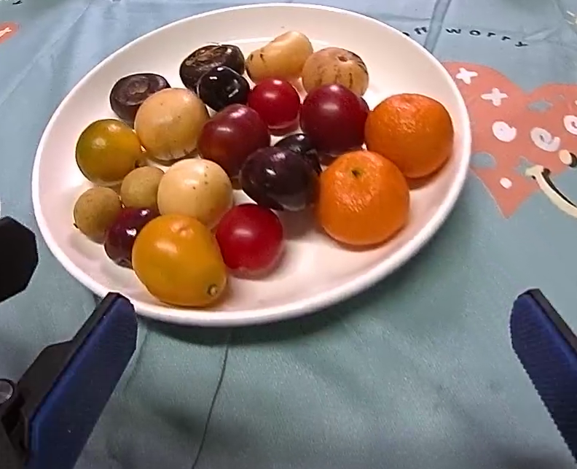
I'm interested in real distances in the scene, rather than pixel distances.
What is the direct line distance between the spot at pixel (x=470, y=361) and the spot at pixel (x=256, y=67)? Answer in a sentence. The vector from the spot at pixel (x=470, y=361) to the spot at pixel (x=256, y=67) has a length of 8.2 inches.
I need the actual distance from the spot at pixel (x=502, y=157) to the spot at pixel (x=86, y=310), not the on-screen one. Answer in a sentence. From the spot at pixel (x=502, y=157) to the spot at pixel (x=86, y=310) it is 9.9 inches.
Say the depth of the spot at pixel (x=470, y=361). Answer in a sentence. The camera sees the spot at pixel (x=470, y=361) at a depth of 7.2 inches.
Say which is more distant from the camera: the spot at pixel (x=256, y=67) or the spot at pixel (x=67, y=241). Answer in a sentence. Checking the spot at pixel (x=256, y=67) against the spot at pixel (x=67, y=241), the farther from the camera turns out to be the spot at pixel (x=256, y=67).
